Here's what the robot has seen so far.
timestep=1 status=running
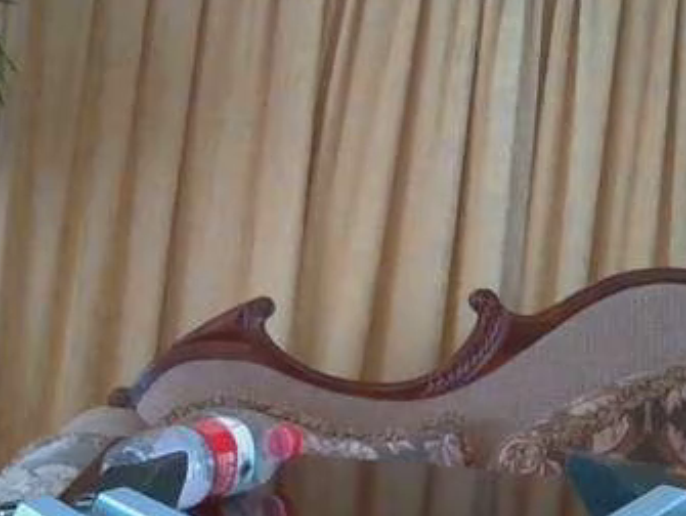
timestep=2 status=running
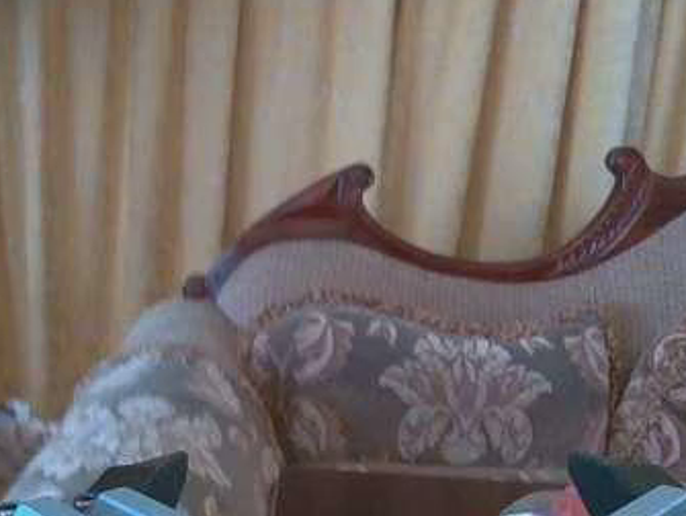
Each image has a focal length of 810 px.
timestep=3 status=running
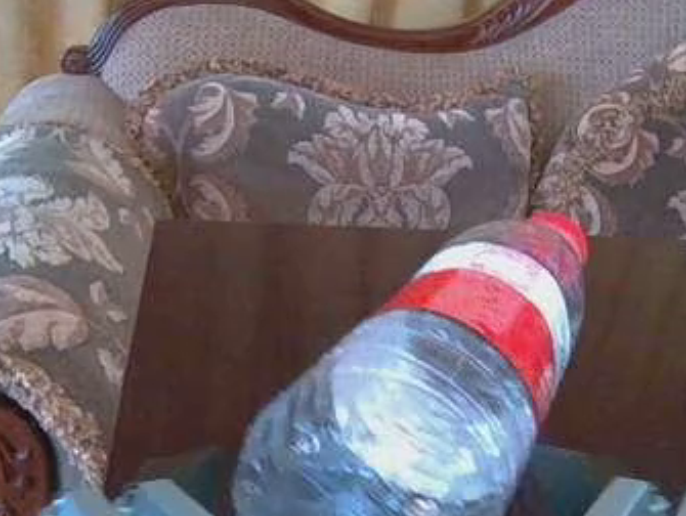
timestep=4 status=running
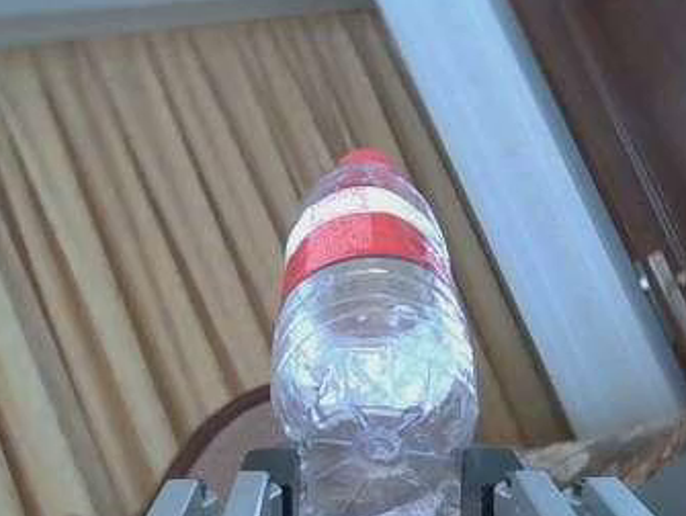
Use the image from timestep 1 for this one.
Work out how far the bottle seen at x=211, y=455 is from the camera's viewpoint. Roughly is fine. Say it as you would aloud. sixty-one centimetres
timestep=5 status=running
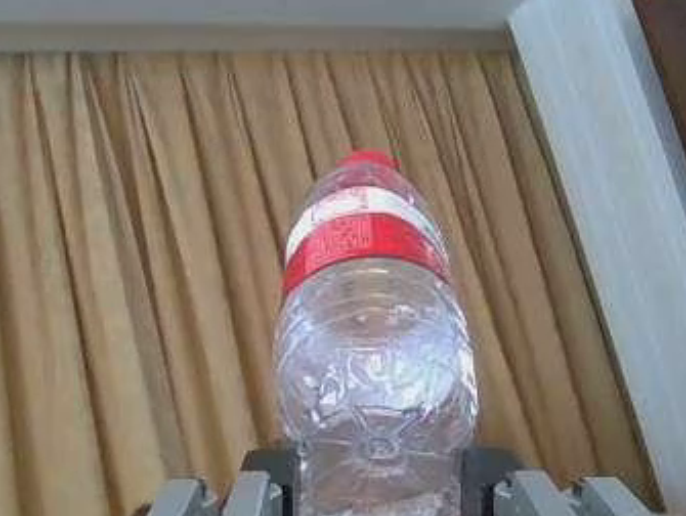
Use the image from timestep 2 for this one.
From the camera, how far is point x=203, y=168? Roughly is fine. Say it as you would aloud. two hundred seventeen centimetres
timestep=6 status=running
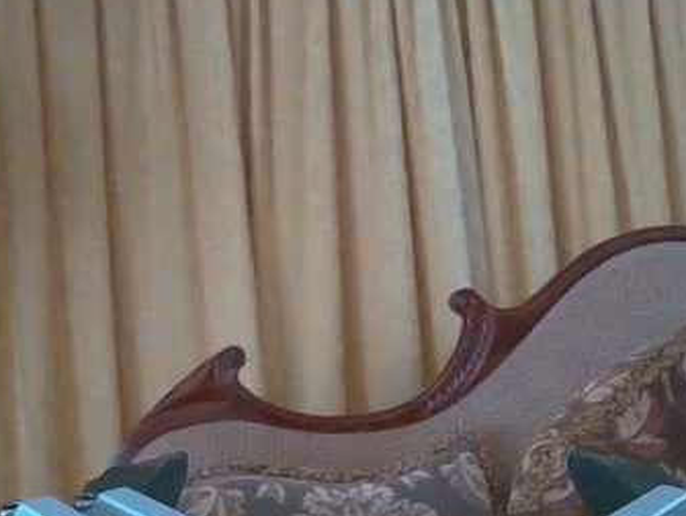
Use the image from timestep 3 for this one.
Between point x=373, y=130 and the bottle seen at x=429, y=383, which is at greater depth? point x=373, y=130
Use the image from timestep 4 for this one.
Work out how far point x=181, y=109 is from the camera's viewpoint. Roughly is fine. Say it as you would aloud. two hundred seventy-four centimetres
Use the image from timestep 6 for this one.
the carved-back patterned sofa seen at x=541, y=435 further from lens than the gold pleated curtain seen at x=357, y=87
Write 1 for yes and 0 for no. 0
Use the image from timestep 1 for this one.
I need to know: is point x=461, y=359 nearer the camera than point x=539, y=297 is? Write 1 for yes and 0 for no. 1
